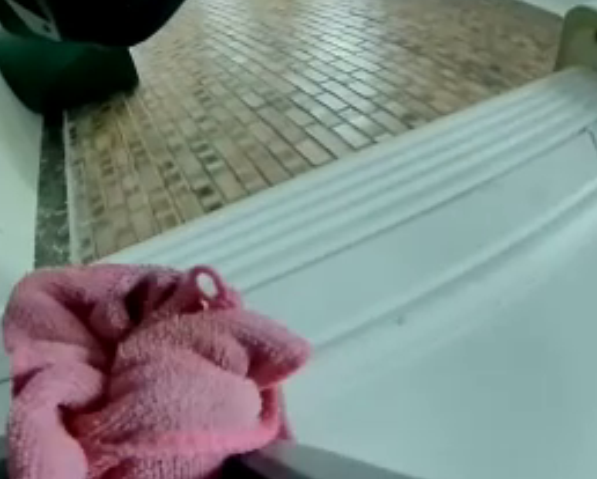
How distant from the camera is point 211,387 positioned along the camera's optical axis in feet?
0.269

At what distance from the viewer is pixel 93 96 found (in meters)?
1.346

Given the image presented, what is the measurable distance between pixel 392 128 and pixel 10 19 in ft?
3.033

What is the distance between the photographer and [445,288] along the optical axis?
5.50 inches

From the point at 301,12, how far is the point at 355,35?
19.40 inches

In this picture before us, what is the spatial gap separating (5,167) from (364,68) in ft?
4.111

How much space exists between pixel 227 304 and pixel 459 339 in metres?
0.085

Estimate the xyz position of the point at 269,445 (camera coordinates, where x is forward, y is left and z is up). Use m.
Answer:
(0.090, 0.004, -0.056)

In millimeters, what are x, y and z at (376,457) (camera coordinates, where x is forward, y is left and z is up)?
(105, -28, -66)

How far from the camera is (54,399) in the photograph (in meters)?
0.064

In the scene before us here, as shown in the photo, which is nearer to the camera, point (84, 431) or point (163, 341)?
point (84, 431)

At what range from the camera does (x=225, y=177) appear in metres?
0.929

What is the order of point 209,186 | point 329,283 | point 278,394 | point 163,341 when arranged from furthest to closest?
point 209,186, point 329,283, point 278,394, point 163,341

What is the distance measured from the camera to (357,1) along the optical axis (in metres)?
1.820

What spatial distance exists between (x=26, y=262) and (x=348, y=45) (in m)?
1.438

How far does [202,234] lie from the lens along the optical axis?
15.9cm

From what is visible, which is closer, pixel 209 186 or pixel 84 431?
pixel 84 431

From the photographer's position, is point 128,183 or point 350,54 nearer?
point 128,183

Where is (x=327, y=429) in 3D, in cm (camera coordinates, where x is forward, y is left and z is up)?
(11.0, -1.3, -6.0)

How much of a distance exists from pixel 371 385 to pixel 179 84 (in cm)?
152.3

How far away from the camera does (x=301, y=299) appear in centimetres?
13.6

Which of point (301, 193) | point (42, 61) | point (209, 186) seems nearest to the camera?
point (301, 193)

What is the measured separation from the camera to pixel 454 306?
0.136 meters
